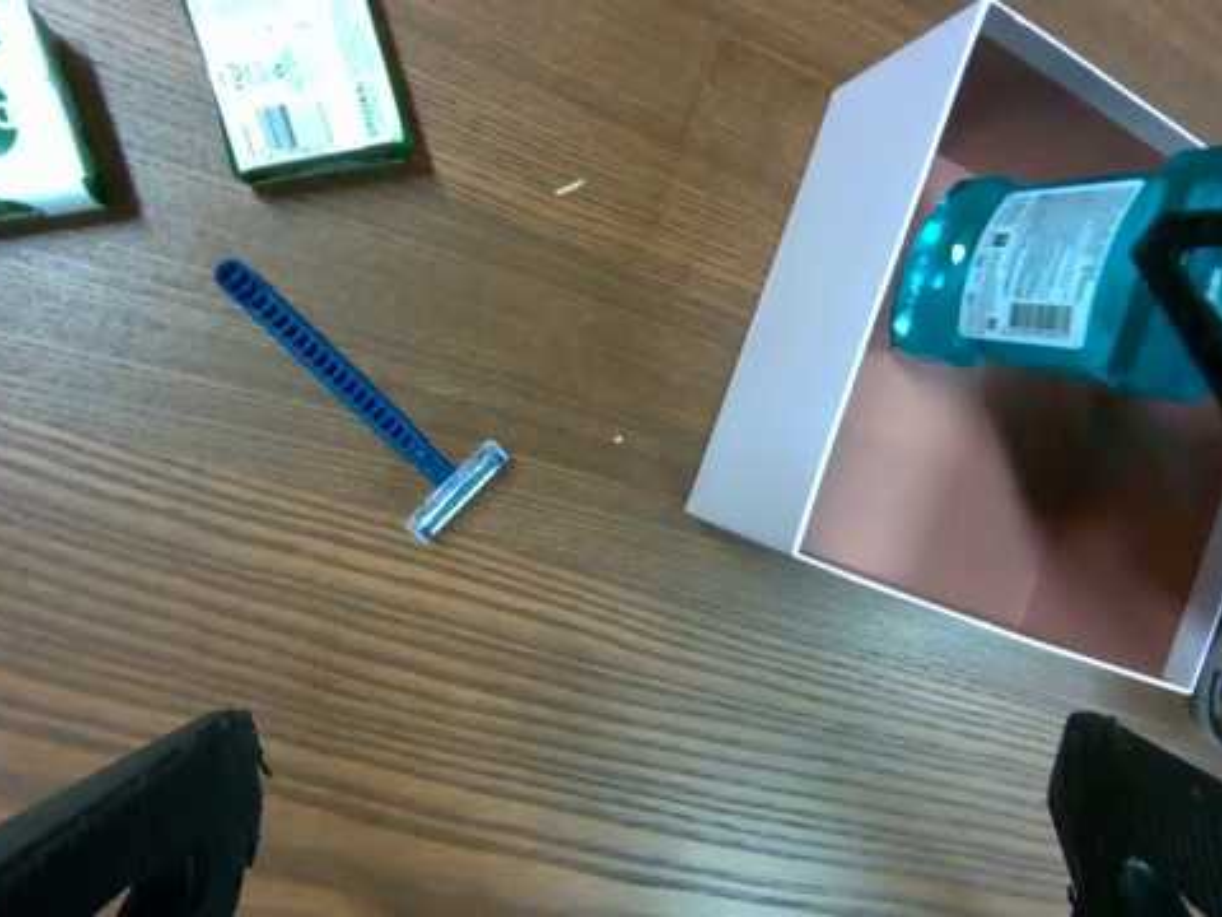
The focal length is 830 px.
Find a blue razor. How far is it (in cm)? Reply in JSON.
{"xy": [459, 482], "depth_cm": 29.9}
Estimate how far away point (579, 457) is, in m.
0.324
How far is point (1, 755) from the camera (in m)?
0.269
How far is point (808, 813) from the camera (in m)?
0.371
